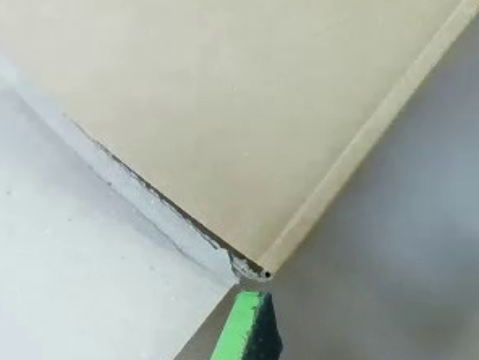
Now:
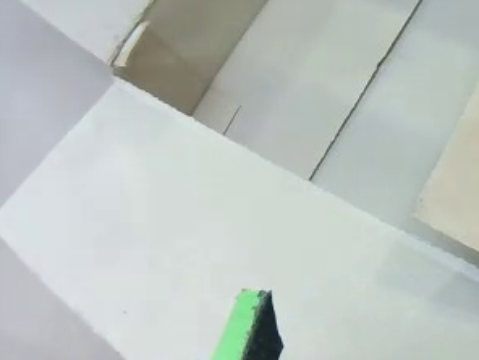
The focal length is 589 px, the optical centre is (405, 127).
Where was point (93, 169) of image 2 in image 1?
out of view
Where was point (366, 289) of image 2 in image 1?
out of view
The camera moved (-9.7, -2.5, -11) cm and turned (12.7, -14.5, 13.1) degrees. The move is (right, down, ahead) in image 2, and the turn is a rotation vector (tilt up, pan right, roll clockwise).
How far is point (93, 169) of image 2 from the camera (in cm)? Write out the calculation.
In image 1: out of view, so can't triangulate
Depth: about 32.1 cm
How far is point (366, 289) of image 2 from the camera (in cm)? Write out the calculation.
In image 1: out of view, so can't triangulate
Depth: about 27.4 cm
